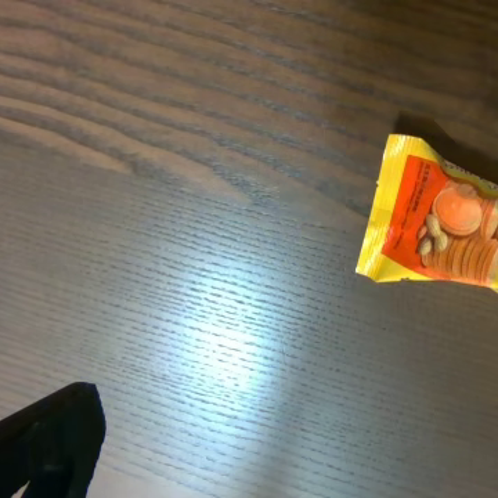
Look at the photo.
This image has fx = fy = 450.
What's the fingertip-to-target distance if the target is the yellow packet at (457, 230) in inches? Round it. 5
